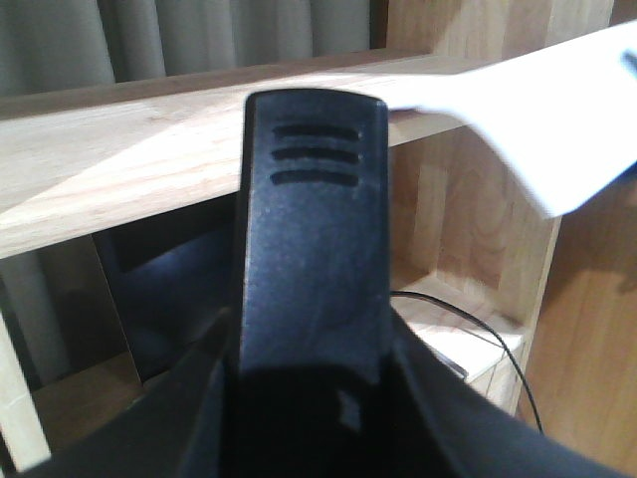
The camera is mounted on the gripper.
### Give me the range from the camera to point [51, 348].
63.4 centimeters

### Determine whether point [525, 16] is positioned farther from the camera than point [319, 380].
yes

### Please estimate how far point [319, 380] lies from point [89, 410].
54.0 centimeters

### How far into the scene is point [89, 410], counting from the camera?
54.1 centimeters

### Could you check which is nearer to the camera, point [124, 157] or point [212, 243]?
point [124, 157]

